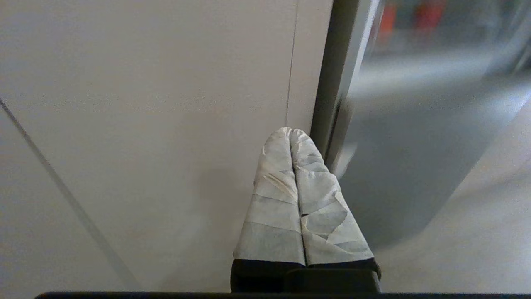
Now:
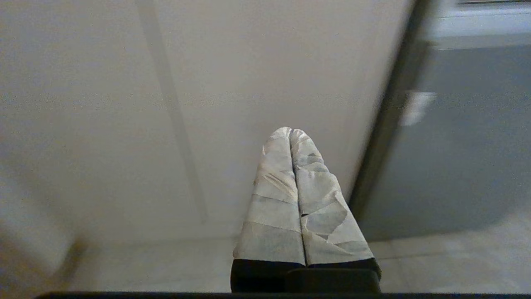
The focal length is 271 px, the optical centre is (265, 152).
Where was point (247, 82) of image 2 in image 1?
[162, 158]
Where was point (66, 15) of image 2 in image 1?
out of view
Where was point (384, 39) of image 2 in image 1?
[306, 92]
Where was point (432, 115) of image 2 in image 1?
[366, 155]
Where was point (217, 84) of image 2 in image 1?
[125, 167]
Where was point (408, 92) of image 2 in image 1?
[339, 138]
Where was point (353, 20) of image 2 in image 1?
[269, 80]
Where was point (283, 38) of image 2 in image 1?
[194, 109]
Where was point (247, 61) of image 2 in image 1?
[156, 138]
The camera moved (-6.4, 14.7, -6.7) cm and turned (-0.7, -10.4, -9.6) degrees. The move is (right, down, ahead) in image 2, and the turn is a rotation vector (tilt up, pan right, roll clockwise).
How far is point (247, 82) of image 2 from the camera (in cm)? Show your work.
Same point in image 1: (162, 158)
Lens distortion: small
Without the rotation = (162, 158) rotated by (0.7, 10.4, 9.6) degrees = (216, 142)
Shift in y = 142 - 82 = 60 px
Pixels from centre = 142 - 152 = -10 px
Depth = (focal length · move down - pixels from centre · move ahead) / shift = (271 · 14.7 - (-10) · (-6.7)) / 60 = (3983.7 - 67) / 60 = 3916.7 / 60 = 65.3 cm
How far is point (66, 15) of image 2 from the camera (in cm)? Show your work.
Same point in image 1: out of view, so can't triangulate
Depth ≈ 50.9 cm
